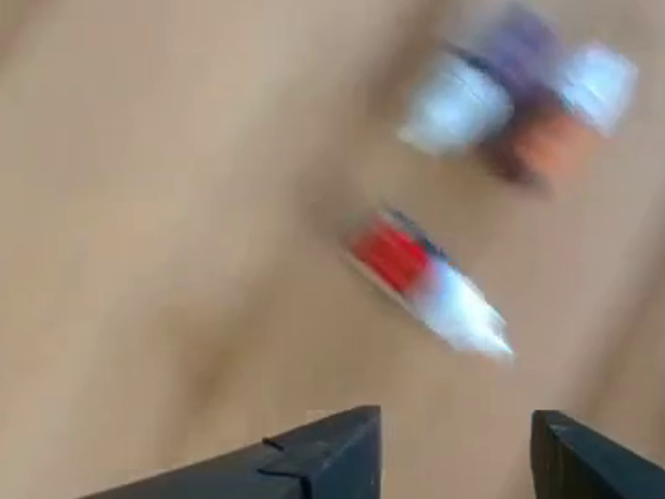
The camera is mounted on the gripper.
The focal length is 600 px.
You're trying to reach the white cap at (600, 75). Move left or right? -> Hmm, right.
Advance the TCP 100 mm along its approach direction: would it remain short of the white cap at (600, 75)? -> no
